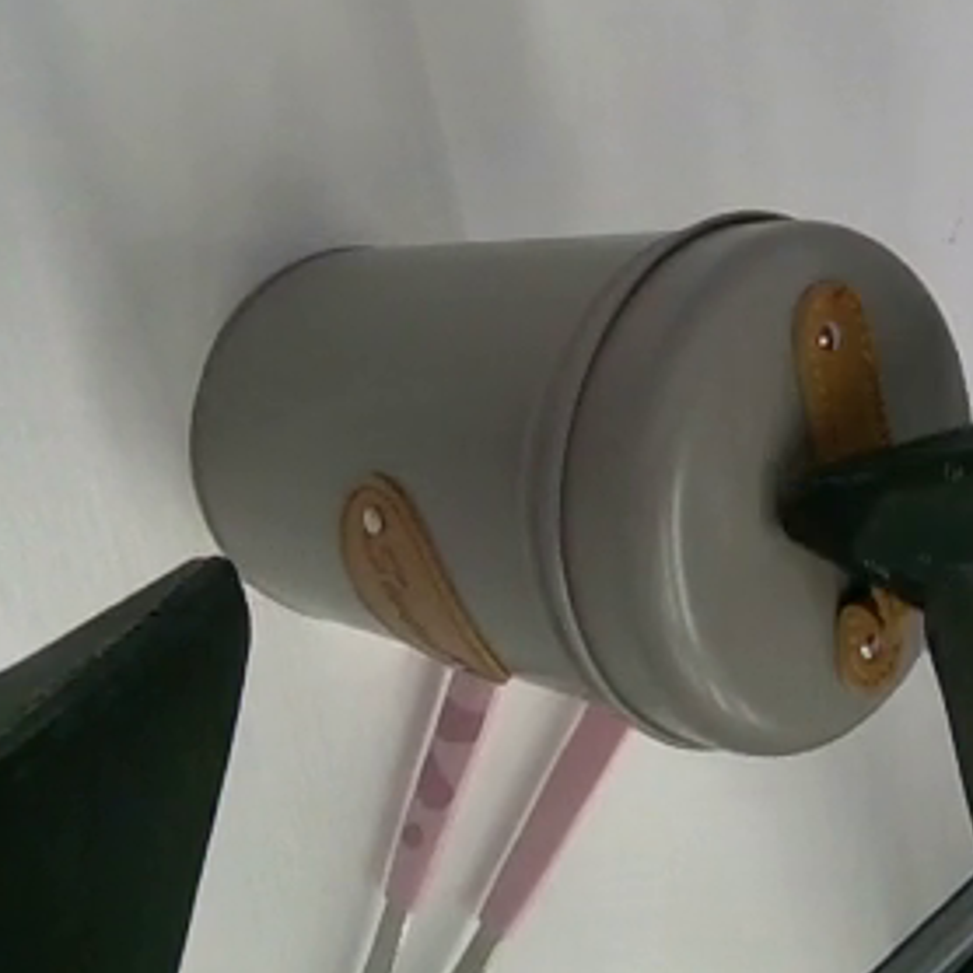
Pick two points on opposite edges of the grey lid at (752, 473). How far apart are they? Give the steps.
Physical span ~ 10.0 cm
Endpoints: (674, 741), (826, 224)
Apparent span = sqrt((826 - 674)**2 + (741 - 224)**2) = 539 px
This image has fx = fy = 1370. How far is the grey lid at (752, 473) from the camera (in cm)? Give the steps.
Depth = focal length * physical span / apparent span = 1370 * 10.0 / 539 = 25.4 cm
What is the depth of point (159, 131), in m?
0.34
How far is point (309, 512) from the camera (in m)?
0.31
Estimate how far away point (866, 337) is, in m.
0.26
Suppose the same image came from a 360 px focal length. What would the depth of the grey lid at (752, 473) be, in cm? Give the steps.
Depth = focal length * physical span / apparent span = 360 * 10.0 / 539 = 6.7 cm
